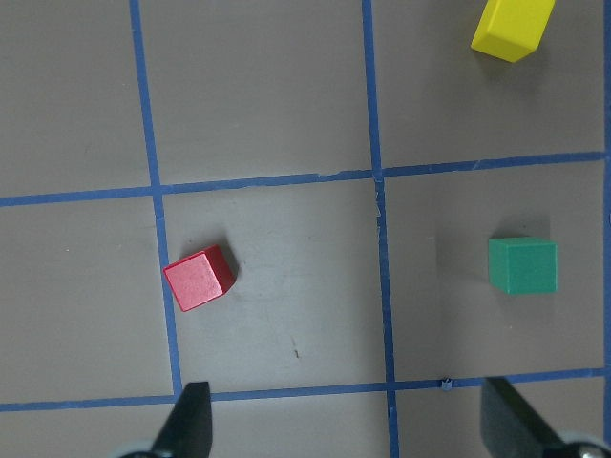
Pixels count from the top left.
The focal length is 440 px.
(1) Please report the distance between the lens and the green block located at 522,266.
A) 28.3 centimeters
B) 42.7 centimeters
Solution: B
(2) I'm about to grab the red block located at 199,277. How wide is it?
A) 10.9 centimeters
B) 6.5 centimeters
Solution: B
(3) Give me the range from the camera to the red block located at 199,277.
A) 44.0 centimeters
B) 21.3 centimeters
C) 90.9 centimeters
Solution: A
